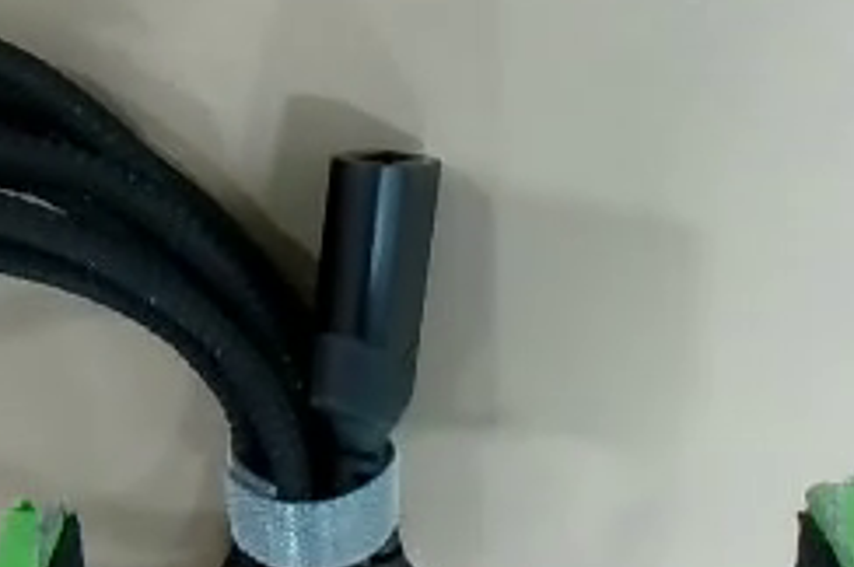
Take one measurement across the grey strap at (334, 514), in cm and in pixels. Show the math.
Actual size ≈ 2.1 cm
Endpoints: (230, 519), (397, 512)
Apparent size = √((397 − 230)² + (519 − 512)²) = 167 px
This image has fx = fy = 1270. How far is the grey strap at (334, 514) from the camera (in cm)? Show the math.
Depth = focal length × actual size / apparent size = 1270 × 2.1 / 167 = 16.0 cm
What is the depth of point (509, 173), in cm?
16.2
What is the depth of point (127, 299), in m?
0.14
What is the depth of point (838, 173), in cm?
16.5
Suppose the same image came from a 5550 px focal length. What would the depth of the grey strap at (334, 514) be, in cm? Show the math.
Depth = focal length × actual size / apparent size = 5550 × 2.1 / 167 = 69.8 cm
